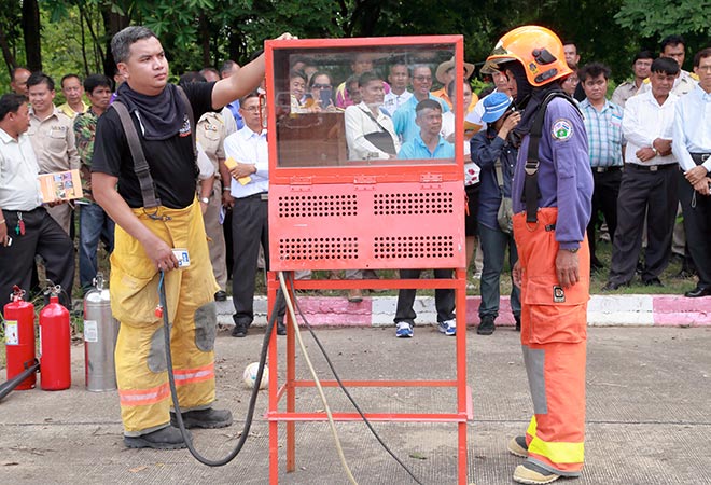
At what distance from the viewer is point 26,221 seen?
8359mm

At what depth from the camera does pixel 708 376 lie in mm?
6742

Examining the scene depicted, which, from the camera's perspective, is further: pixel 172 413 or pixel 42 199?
pixel 42 199

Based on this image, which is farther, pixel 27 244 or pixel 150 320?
pixel 27 244

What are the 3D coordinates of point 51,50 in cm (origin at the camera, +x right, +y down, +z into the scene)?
(-691, -436, 2211)

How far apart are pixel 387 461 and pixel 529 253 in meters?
1.36

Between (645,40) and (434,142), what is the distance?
843cm

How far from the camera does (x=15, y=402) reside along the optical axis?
258 inches

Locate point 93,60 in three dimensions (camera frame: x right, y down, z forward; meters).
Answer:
(-5.73, -3.97, 21.28)

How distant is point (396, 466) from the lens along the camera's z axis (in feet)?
16.9

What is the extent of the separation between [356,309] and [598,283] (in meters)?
2.61

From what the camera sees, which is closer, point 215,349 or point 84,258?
point 215,349

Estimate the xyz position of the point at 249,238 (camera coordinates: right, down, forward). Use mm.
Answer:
(-908, -32, 8336)

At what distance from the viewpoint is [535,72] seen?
482 cm

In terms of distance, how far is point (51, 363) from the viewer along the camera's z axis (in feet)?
22.2

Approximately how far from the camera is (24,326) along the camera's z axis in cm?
681

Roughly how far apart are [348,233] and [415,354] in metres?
3.23

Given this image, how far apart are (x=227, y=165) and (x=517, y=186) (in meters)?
3.88

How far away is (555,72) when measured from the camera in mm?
4801

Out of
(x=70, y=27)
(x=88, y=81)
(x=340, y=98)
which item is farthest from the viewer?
(x=70, y=27)

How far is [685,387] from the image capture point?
6.48 meters

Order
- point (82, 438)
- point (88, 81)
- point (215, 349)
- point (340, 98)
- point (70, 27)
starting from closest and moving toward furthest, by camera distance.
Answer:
point (340, 98), point (82, 438), point (215, 349), point (88, 81), point (70, 27)

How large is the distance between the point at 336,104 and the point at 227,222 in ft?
17.5
